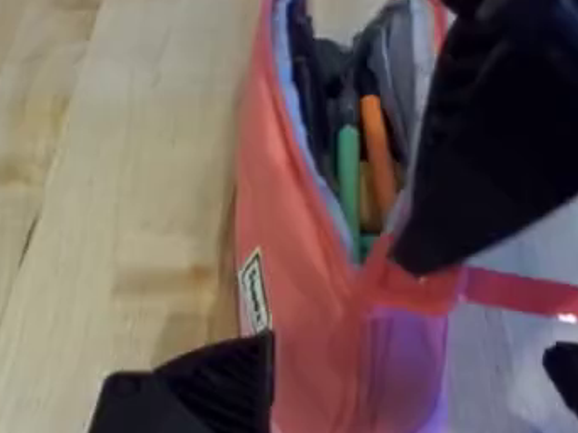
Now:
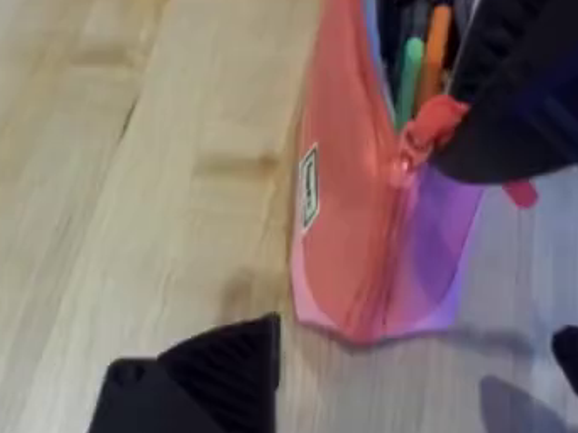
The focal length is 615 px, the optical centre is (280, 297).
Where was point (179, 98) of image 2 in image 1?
[89, 212]
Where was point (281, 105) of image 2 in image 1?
[206, 209]
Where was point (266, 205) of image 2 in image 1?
[204, 322]
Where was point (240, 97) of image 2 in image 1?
[159, 204]
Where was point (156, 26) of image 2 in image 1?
[54, 137]
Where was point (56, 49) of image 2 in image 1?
out of view
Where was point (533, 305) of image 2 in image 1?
[522, 400]
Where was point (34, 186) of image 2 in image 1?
out of view
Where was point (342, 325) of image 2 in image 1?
out of view
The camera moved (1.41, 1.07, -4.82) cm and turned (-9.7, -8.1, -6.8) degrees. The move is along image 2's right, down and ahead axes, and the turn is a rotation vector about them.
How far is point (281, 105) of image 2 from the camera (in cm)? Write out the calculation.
Same point in image 1: (206, 209)
Lens distortion: small
With the camera's turn undone = (206, 209) rotated by (9.7, 8.1, 6.8) degrees = (310, 97)
Shift in x = 310 - 281 = 29 px
Pixels from centre = 310 - 280 = 30 px
Depth = (focal length * move right - pixels from centre * move ahead) / shift = (615 * 1.41 - 30 * (-4.82)) / 29 = (867.15 - (-144.6)) / 29 = 1011.75 / 29 = 34.9 cm
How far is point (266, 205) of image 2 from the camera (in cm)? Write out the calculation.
Same point in image 1: (204, 322)
Lens distortion: small
With the camera's turn undone = (204, 322) rotated by (9.7, 8.1, 6.8) degrees = (295, 214)
Shift in x = 295 - 266 = 29 px
Pixels from centre = 295 - 280 = 15 px
Depth = (focal length * move right - pixels from centre * move ahead) / shift = (615 * 1.41 - 15 * (-4.82)) / 29 = (867.15 - (-72.3)) / 29 = 939.45 / 29 = 32.4 cm
